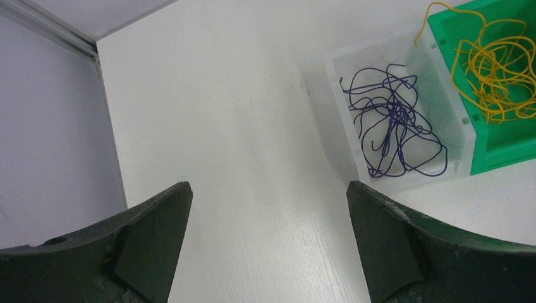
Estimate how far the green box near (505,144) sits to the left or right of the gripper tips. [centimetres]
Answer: Right: 26.1 cm.
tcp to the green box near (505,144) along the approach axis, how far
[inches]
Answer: Approx. 4.5 in.
